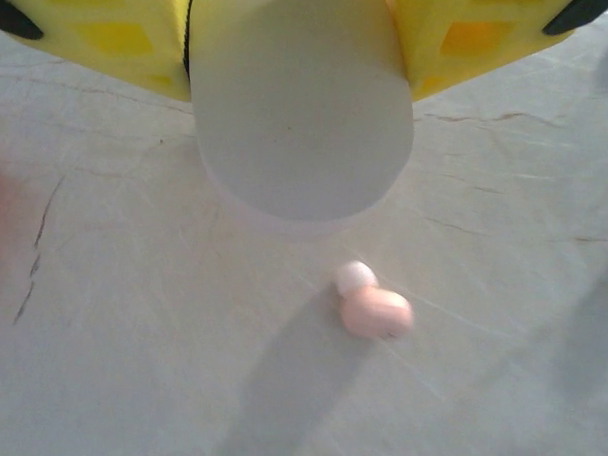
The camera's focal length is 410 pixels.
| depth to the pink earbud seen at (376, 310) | 12.2 cm |
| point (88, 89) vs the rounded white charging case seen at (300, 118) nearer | the rounded white charging case seen at (300, 118) |
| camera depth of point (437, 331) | 13.6 cm |
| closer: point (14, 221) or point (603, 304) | point (14, 221) |
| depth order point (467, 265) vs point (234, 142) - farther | point (467, 265) |
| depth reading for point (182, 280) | 12.6 cm |
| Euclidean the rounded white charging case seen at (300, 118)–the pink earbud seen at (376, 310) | 7.1 cm |
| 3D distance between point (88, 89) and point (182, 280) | 7.0 cm |
